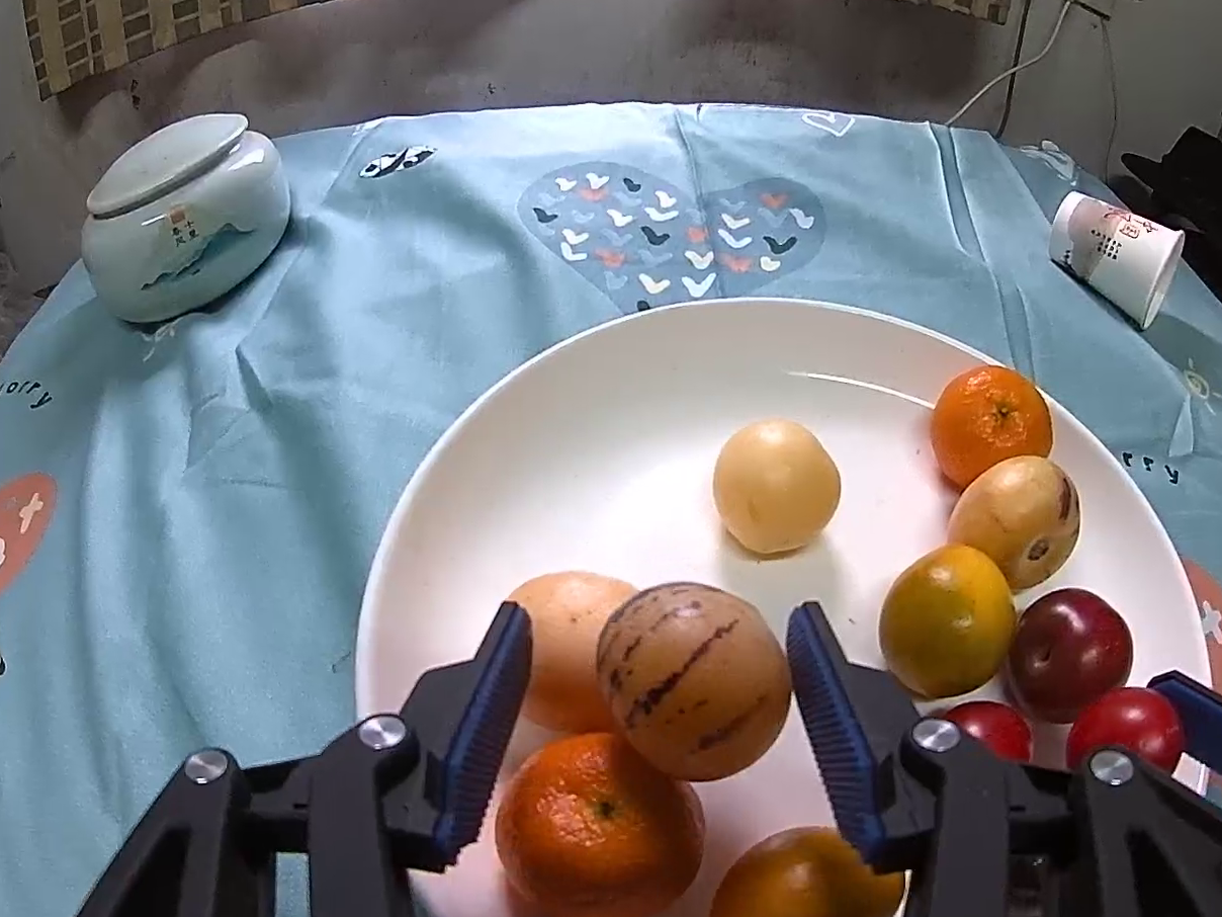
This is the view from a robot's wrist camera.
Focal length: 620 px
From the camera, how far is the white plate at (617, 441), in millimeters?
roughly 210 mm
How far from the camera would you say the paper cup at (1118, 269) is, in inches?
roughly 11.5 in
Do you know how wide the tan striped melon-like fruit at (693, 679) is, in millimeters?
roughly 34 mm
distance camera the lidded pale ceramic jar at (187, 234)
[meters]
roughly 0.233 m
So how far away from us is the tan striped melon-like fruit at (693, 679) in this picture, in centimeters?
roughly 10.2 cm
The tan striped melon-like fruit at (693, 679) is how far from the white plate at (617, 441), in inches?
roughly 4.6 in
